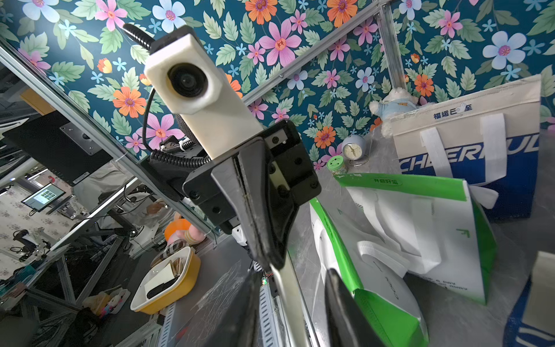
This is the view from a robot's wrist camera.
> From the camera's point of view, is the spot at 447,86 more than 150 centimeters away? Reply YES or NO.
NO
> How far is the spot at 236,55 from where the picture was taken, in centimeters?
about 66.8 centimeters
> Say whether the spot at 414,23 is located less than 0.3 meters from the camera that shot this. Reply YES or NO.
NO
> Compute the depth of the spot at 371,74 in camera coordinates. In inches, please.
about 31.5 inches
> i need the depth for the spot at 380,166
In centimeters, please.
about 68.4 centimeters
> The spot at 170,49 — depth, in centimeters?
about 10.9 centimeters
